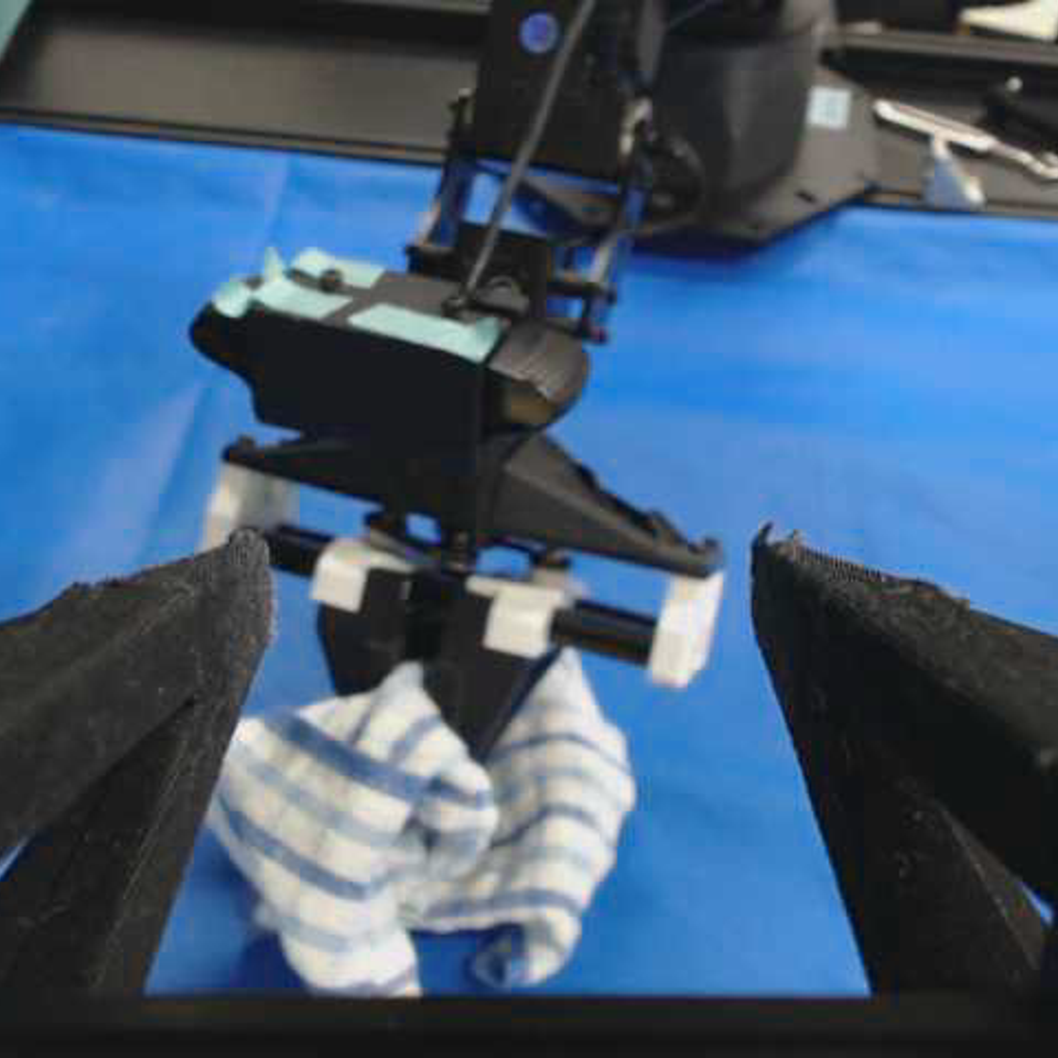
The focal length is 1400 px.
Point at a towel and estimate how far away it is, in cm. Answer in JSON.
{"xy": [366, 832], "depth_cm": 36.3}
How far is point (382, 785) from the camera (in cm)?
36.1
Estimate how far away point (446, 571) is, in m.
0.379
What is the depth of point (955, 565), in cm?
54.0
